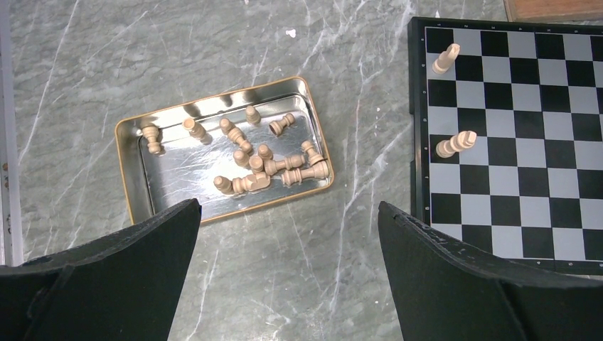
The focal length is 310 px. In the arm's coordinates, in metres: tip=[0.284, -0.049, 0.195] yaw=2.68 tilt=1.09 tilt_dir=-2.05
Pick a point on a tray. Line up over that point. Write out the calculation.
Tray: pixel (168, 177)
Spot straight below the gripper: (290, 223)
Gap right in the picture ≈ -0.131 m
Gap up in the picture ≈ 0.046 m
Picture right, in the arm's axes = (cos(yaw), sin(yaw)) = (cos(2.68), sin(2.68)) = (-0.895, 0.445)
Picture up, in the arm's axes = (-sin(yaw), cos(yaw)) = (-0.445, -0.895)
Move = gap right × picture right + gap up × picture up = -0.131 × (-0.895, 0.445) + 0.046 × (-0.445, -0.895) = (0.097, -0.099) m
New position = tip + move = (0.284, -0.049) + (0.097, -0.099) = (0.381, -0.148) m
Length of the move = √(0.097² + (-0.099)²) = 0.139 m
Already lined up (within 0.02 m)? 0.139 ≥ 0.02, so no
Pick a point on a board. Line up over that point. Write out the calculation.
Board: pixel (509, 195)
Spot straight below the gripper: (290, 223)
Gap right in the picture ≈ 0.229 m
Gap up in the picture ≈ 0.030 m
Picture right, in the arm's axes = (cos(yaw), sin(yaw)) = (cos(2.68), sin(2.68)) = (-0.895, 0.445)
Picture up, in the arm's axes = (-sin(yaw), cos(yaw)) = (-0.445, -0.895)
Move = gap right × picture right + gap up × picture up = 0.229 × (-0.895, 0.445) + 0.030 × (-0.445, -0.895) = (-0.218, 0.075) m
New position = tip + move = (0.284, -0.049) + (-0.218, 0.075) = (0.066, 0.026) m
Length of the move = √((-0.218)² + 0.075²) = 0.231 m
Already lined up (within 0.02 m)? 0.231 ≥ 0.02, so no
